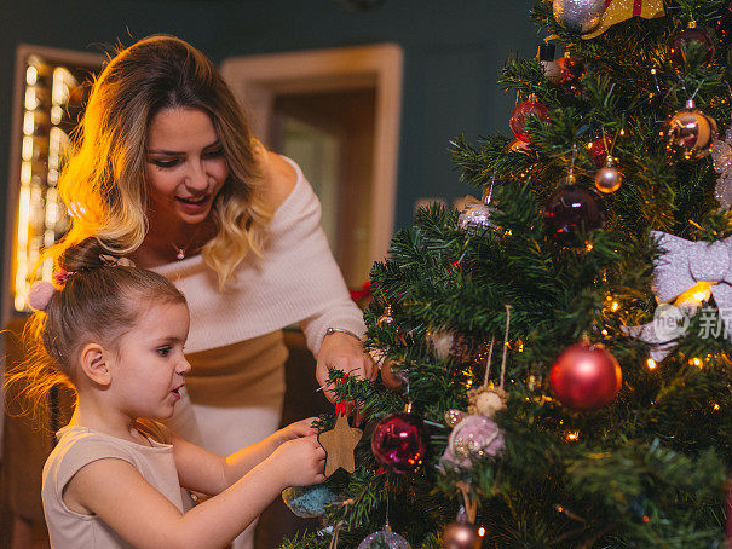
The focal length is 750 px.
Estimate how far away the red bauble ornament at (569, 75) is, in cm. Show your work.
Edges: (571, 56), (571, 93)
True span ≈ 4.6 cm
Span in pixels = 93 - 56 = 37 px
Distance from the camera = focal length · true span / span in pixels = 750 · 4.6 / 37 = 93.2 cm
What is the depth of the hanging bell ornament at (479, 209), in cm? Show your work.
Edges: (492, 180), (492, 227)
True span ≈ 5.5 cm
Span in pixels = 227 - 180 = 47 px
Distance from the camera = focal length · true span / span in pixels = 750 · 5.5 / 47 = 87.8 cm
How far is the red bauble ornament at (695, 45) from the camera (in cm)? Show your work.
Edges: (692, 20), (692, 67)
True span ≈ 5.2 cm
Span in pixels = 67 - 20 = 47 px
Distance from the camera = focal length · true span / span in pixels = 750 · 5.2 / 47 = 83.0 cm
